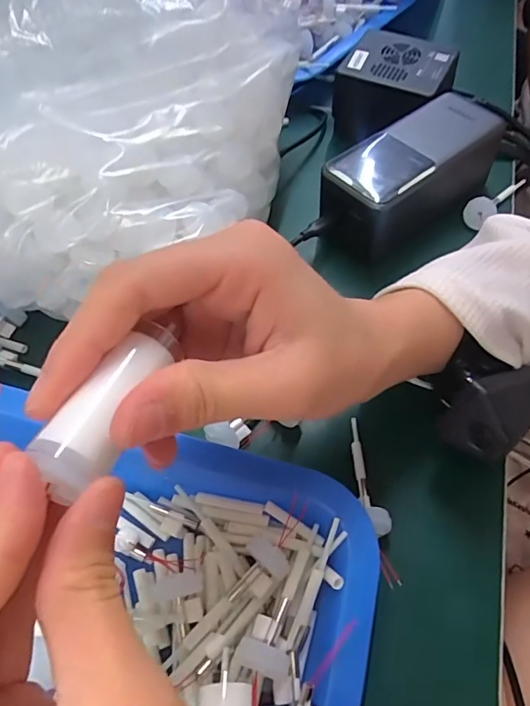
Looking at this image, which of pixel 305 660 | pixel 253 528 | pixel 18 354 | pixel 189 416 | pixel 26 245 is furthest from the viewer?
pixel 18 354

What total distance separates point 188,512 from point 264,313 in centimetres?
11.0

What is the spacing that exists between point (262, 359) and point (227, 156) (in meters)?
0.177

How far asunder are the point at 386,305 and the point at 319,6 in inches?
15.08

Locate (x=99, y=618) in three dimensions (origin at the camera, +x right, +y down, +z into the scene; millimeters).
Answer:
(-37, 60, 112)

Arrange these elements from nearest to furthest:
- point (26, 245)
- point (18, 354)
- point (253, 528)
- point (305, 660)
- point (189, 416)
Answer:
point (189, 416) → point (305, 660) → point (253, 528) → point (26, 245) → point (18, 354)

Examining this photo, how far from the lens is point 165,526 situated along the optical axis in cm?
22.1

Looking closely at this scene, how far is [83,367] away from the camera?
137 mm

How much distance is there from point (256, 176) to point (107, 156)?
8.7 centimetres

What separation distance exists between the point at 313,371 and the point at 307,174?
27.7 centimetres

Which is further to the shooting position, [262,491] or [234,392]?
[262,491]

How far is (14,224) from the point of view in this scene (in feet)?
0.833

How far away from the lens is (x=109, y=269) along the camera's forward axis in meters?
0.145

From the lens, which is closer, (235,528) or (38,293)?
(235,528)

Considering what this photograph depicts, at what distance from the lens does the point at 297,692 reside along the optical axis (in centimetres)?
17.9

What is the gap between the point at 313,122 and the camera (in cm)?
41.9

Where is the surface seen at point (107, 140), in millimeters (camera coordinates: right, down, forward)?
(-76, -104, 258)

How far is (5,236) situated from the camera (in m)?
0.256

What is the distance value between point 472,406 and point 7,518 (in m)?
0.172

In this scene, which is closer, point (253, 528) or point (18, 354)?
point (253, 528)

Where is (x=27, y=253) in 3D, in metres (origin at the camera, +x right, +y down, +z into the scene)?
(-0.115, -0.048, 0.258)

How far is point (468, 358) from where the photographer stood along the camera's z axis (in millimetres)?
218

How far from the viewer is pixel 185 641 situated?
189 millimetres
